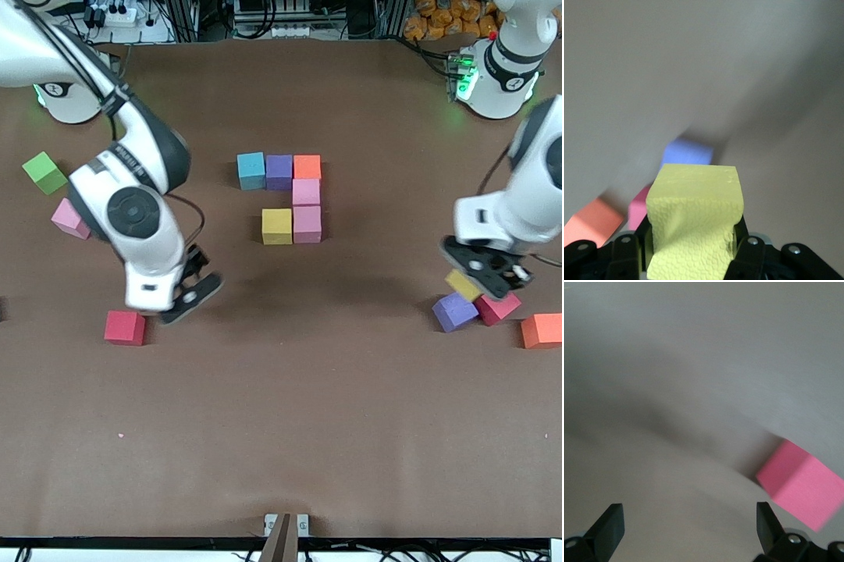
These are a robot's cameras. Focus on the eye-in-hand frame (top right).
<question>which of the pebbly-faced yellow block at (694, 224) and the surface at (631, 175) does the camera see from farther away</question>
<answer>the surface at (631, 175)</answer>
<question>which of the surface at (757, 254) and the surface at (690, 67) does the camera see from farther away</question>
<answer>the surface at (690, 67)</answer>
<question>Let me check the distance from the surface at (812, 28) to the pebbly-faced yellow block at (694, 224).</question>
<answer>33 centimeters</answer>
